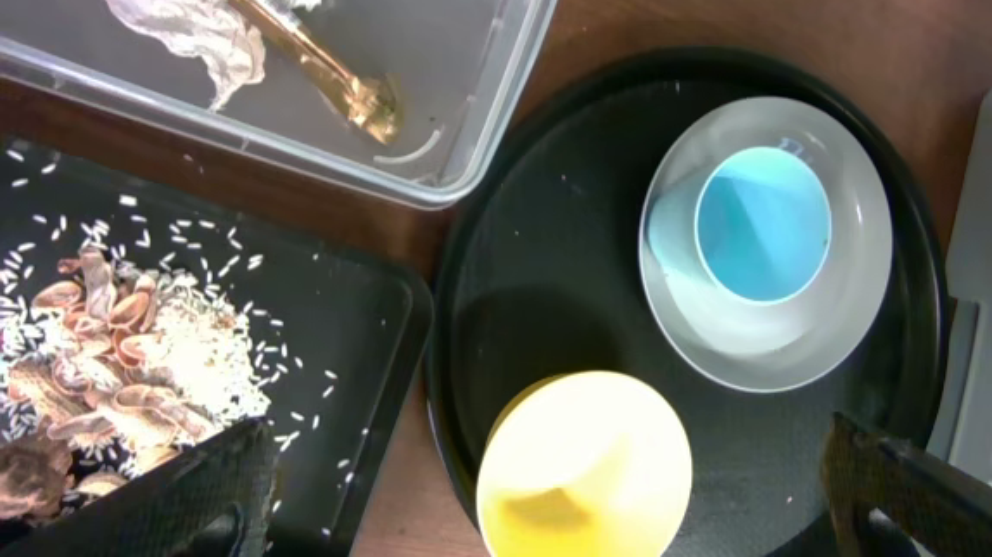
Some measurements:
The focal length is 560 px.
The fingertips would draw even with the yellow bowl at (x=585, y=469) after a forward move of 7.0 inches.
The fingertips would draw even with the shallow black tray at (x=543, y=308) after a forward move of 8.6 inches.
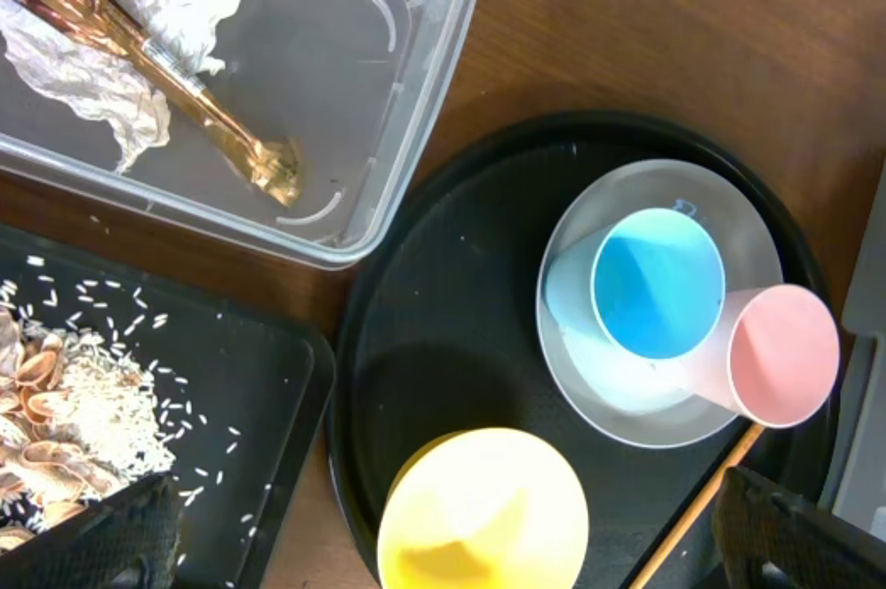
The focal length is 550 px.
The fingertips would draw even with the gold foil wrapper after a forward move of 8.1 inches.
The fingertips would draw even with the white tissue after a forward move of 8.8 inches.
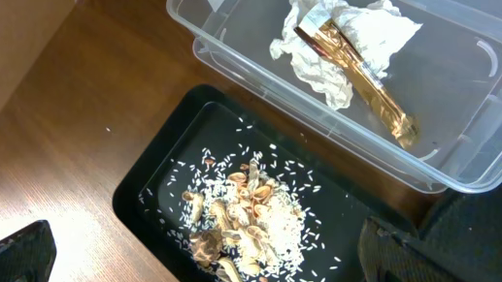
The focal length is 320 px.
The fingertips would draw even with the white tissue after a forward move of 10.2 inches.
The fingertips would draw even with the shallow black tray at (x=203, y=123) after a forward move of 11.3 inches.
